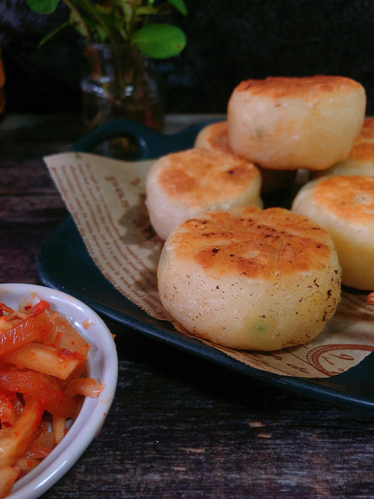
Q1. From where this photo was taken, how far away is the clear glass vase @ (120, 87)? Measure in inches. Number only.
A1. 23

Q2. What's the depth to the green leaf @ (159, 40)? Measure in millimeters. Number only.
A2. 571

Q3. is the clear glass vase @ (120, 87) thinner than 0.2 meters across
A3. Yes.

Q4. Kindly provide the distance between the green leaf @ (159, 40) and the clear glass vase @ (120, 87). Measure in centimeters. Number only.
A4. 5

